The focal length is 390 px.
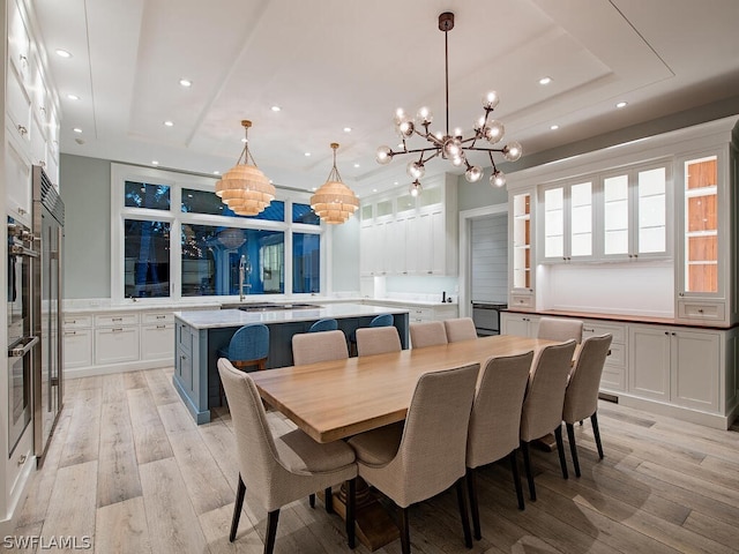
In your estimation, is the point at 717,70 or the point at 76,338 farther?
the point at 76,338

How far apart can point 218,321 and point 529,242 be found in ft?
12.7

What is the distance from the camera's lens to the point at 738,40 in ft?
8.96

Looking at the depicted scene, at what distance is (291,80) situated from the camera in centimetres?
350

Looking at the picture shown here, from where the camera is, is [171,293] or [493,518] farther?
[171,293]

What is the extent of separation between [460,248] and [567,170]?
2.09 m

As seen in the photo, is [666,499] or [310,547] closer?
[310,547]

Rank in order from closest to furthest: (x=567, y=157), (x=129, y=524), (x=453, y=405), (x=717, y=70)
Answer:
(x=453, y=405) < (x=129, y=524) < (x=717, y=70) < (x=567, y=157)

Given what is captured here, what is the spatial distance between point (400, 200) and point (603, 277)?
3647 mm

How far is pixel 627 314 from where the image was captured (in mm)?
4336

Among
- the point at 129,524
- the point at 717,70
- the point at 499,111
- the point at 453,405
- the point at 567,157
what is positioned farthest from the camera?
the point at 567,157

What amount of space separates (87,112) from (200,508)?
163 inches

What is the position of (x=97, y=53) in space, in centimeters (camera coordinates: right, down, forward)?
(-211, -174, 300)

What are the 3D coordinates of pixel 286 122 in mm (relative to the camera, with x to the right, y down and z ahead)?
(-954, -1781, 4465)

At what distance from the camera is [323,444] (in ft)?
6.57

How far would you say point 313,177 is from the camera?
676 centimetres

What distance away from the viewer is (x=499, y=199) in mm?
5652

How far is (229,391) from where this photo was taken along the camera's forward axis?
174cm

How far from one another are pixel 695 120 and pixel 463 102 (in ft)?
7.49

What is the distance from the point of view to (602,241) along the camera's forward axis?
4312 mm

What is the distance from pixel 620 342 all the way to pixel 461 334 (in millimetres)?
1726

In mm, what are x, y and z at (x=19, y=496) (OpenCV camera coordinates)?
(-1959, 1230, 2160)

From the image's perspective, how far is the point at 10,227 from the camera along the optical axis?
6.79ft
